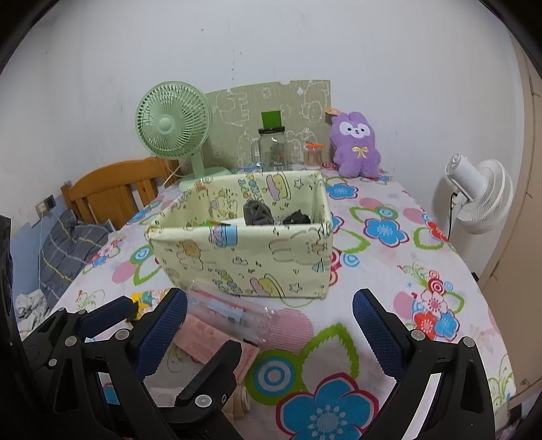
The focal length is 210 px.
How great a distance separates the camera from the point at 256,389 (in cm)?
14.7

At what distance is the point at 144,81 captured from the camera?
0.522 m

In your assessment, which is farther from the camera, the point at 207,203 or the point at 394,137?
the point at 394,137

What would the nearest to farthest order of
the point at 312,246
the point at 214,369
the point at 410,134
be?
the point at 214,369
the point at 312,246
the point at 410,134

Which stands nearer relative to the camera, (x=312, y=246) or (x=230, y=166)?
(x=312, y=246)

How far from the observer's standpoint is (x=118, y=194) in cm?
78.7

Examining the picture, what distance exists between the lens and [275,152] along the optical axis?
20.43 inches

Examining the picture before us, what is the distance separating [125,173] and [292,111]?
2.360ft

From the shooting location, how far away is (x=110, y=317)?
11.9cm

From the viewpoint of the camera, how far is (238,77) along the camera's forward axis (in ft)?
1.726

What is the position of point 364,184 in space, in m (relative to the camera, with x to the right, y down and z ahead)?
(0.240, -0.121, 0.482)

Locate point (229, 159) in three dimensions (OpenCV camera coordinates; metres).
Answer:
(-0.139, -0.254, 0.693)

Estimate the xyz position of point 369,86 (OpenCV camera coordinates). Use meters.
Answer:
(0.314, -0.461, 0.484)

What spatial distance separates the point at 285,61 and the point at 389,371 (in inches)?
28.29

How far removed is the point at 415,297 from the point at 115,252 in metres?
0.528

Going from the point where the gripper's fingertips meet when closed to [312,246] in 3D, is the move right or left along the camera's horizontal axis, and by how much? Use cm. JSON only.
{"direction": "right", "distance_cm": 3.6}

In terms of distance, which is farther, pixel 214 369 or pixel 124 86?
pixel 124 86

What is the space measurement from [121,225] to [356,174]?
3.552 feet

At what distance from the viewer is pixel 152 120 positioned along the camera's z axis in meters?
0.410

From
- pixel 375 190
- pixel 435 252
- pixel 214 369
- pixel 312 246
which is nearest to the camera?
pixel 214 369

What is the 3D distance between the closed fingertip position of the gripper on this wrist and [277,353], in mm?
94

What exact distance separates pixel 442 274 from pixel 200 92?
595 mm

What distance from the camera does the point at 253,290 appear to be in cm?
22.6

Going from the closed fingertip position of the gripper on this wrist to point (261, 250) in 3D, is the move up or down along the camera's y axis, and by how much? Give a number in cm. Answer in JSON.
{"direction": "up", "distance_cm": 2.0}

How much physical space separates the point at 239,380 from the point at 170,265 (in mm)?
146

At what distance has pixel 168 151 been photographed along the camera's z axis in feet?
1.556

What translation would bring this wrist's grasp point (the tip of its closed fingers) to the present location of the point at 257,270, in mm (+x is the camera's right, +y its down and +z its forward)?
(-13, 2, 77)
